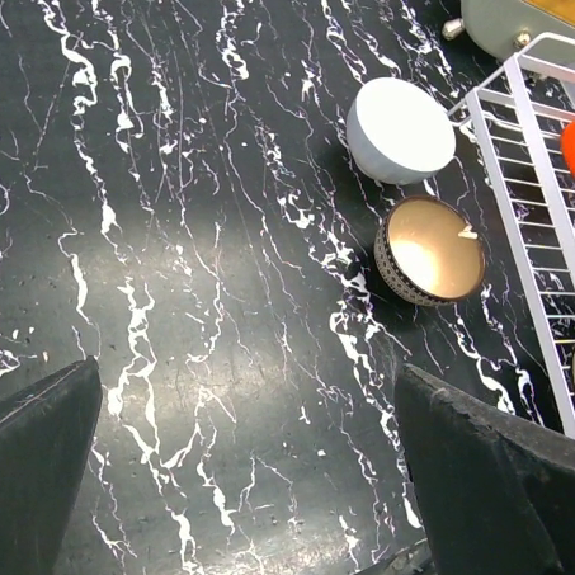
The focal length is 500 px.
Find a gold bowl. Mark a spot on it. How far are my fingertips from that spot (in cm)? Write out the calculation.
Where the fingertips would meet: at (244, 371), depth ≈ 14.9 cm
Gold bowl: at (428, 250), depth ≈ 51.1 cm
Forward = object depth - fingertip depth = 51.1 - 14.9 = 36.2 cm
Right of the fingertips ≈ 18.4 cm
Down from the fingertips ≈ -7.8 cm
Straight-line distance = sqrt(forward^2 + right^2 + down^2) = sqrt(36.2^2 + 18.4^2 + (-7.8)^2) = 41.4 cm
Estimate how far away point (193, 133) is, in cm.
50.1
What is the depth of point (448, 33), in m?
0.682
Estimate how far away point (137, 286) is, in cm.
42.5
